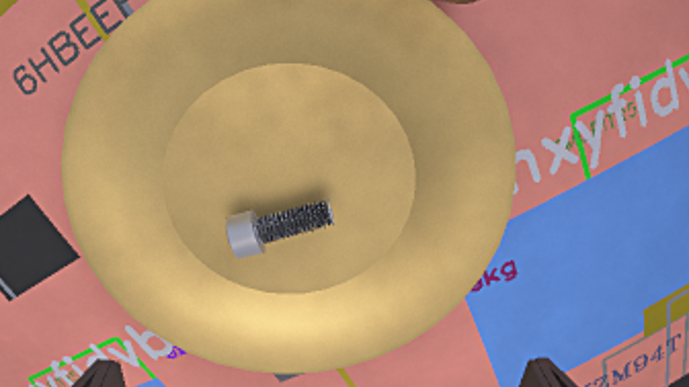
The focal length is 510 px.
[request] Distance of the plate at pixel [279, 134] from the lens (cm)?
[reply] 19.6
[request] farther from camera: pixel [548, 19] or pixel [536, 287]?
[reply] pixel [536, 287]
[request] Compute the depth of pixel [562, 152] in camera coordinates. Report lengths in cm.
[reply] 21.7
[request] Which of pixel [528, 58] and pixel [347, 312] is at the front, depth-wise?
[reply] pixel [528, 58]
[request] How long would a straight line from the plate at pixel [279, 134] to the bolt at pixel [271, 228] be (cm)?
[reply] 3.7
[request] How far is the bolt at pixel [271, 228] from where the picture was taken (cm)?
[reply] 19.8
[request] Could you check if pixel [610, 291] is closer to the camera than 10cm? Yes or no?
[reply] no
